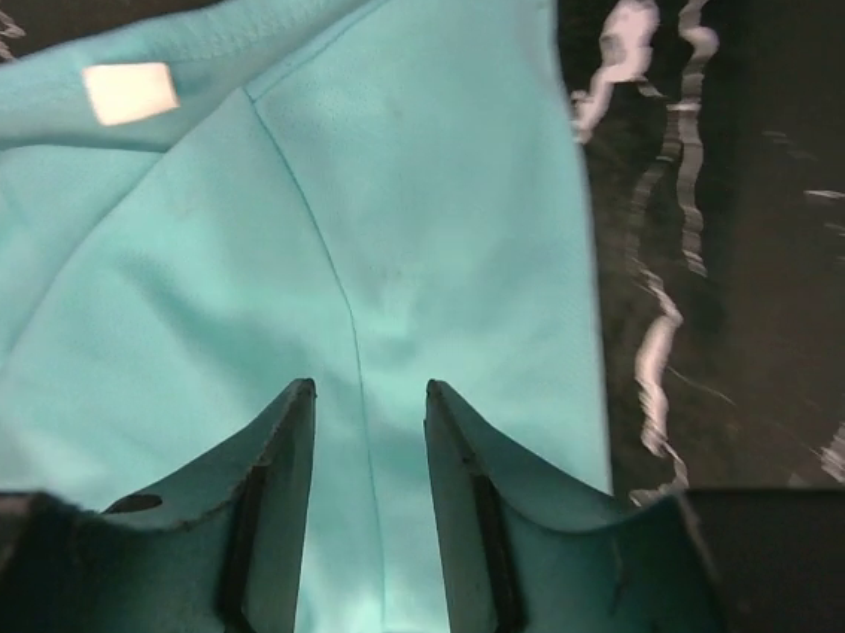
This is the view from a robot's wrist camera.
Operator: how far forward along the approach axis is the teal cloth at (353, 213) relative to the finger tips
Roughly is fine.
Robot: Still 6 centimetres.
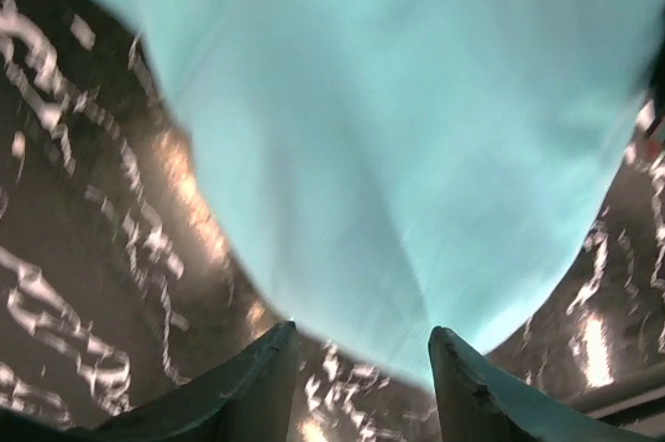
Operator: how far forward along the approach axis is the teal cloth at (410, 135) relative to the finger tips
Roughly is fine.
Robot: Still 9 centimetres.
